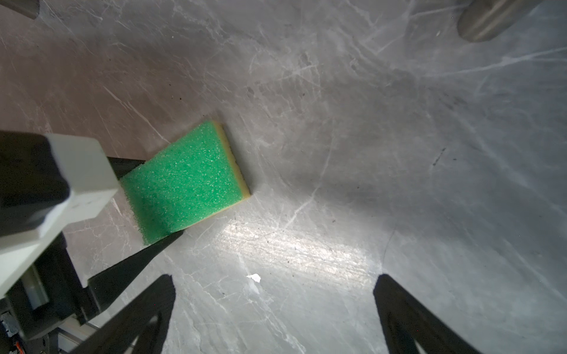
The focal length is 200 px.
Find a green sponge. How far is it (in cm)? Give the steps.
Location: (187, 183)
Endpoints: (165, 148), (200, 220)
Size in pixels = √((200 - 165)² + (220 - 148)²) = 80 px
True size ≈ 6.8 cm
Distance from the camera = focal length · true size / size in pixels = 200 · 6.8 / 80 = 17.0 cm
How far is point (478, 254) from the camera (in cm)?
13.3
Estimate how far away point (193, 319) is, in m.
0.207
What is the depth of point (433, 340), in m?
0.061
